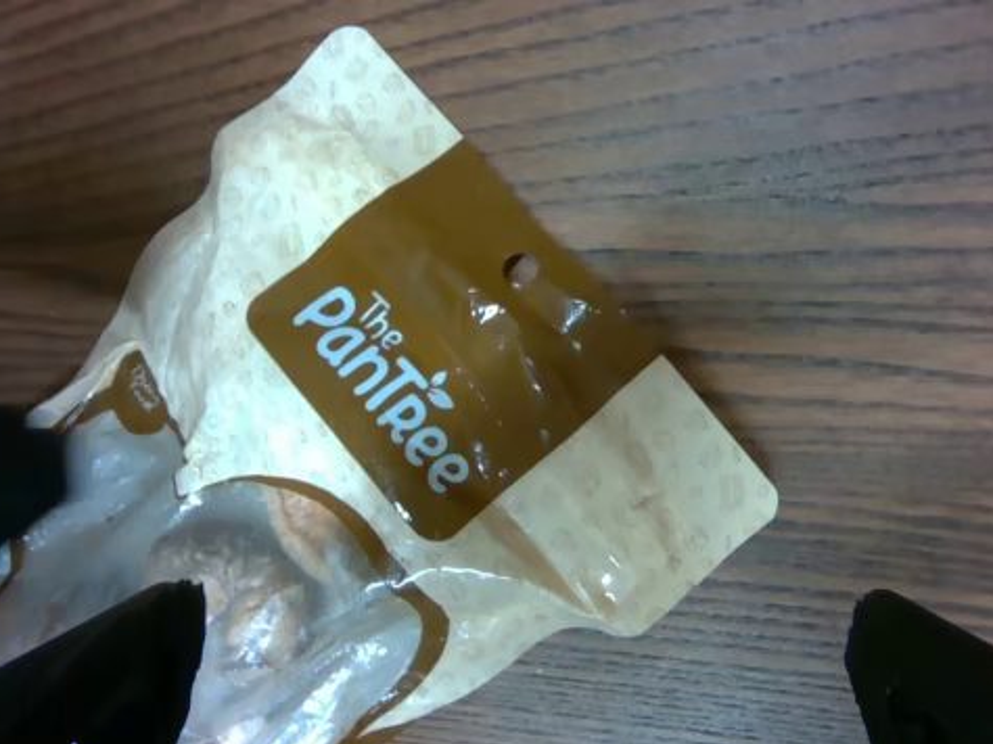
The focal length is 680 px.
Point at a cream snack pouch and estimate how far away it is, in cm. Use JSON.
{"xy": [398, 446], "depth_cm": 14.6}
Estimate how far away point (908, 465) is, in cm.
15.1
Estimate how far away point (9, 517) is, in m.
0.135
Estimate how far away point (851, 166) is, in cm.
14.6
